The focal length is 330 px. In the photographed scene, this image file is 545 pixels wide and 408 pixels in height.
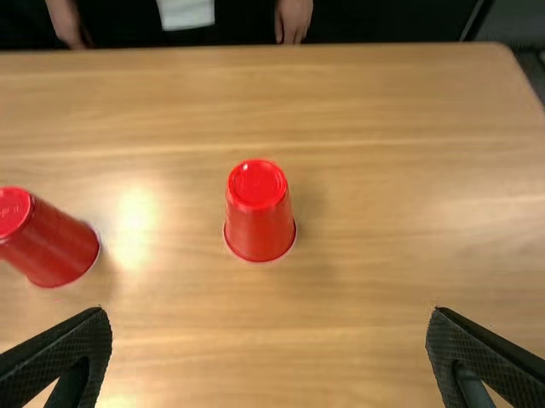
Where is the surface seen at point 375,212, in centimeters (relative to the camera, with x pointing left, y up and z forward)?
(-14.7, -1.0, 44.7)

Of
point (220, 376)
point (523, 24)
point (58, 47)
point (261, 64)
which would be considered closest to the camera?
point (220, 376)

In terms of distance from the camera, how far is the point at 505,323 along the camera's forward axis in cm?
37.8

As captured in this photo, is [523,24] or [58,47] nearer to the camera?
[58,47]

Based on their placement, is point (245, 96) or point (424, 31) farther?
point (424, 31)

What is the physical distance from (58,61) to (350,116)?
534 mm

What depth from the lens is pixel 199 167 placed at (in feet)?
1.592

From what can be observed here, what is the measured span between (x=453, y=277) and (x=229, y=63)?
0.491 metres

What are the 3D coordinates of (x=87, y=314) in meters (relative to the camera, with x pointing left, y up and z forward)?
(0.047, -0.029, 0.086)

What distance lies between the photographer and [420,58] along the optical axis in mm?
591

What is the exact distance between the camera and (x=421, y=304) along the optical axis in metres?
0.389

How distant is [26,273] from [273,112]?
398 millimetres

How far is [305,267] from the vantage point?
16.24 inches

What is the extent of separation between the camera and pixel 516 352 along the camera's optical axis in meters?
0.065

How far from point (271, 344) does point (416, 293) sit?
0.184 metres

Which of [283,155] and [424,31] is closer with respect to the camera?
[283,155]

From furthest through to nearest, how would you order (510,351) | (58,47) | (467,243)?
(58,47), (467,243), (510,351)

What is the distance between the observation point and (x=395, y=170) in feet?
1.572

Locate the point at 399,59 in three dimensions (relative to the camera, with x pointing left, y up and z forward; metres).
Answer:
(-0.239, 0.265, 0.591)

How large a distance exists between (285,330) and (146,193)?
26.4cm

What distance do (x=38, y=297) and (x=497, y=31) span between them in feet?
5.215

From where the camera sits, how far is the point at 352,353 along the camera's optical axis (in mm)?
365

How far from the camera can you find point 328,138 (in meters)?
0.507
